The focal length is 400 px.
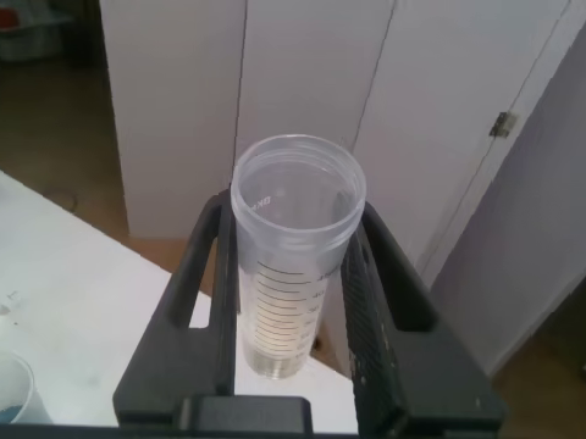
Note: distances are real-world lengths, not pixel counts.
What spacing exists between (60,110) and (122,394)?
281.3 cm

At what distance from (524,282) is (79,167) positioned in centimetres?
195.5

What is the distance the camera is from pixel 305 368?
46.2cm

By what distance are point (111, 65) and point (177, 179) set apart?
1.426ft

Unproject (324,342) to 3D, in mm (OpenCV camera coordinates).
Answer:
(100, 404, 1316)

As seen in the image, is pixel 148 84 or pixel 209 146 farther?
pixel 209 146

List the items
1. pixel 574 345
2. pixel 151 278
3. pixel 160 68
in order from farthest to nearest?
pixel 574 345 > pixel 160 68 > pixel 151 278

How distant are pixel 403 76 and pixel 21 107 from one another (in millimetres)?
2456

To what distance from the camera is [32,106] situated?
2.365m

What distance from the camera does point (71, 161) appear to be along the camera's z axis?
1.988m

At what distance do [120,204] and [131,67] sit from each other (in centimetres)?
82.2

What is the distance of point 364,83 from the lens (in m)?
1.023

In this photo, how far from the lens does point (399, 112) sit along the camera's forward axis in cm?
91.2

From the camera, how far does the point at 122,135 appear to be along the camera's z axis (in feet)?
4.180

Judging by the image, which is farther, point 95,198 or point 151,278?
point 95,198

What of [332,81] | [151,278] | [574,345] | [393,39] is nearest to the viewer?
[151,278]

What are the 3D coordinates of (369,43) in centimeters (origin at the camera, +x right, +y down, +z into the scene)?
(17.9, -41.9, 96.5)

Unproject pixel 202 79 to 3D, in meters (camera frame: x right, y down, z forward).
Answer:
(-0.276, -0.423, 1.182)

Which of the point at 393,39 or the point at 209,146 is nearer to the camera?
the point at 393,39

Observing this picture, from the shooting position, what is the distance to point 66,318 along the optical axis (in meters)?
0.456

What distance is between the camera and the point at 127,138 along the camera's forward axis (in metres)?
1.282

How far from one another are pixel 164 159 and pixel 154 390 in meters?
1.369

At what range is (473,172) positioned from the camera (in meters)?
0.741
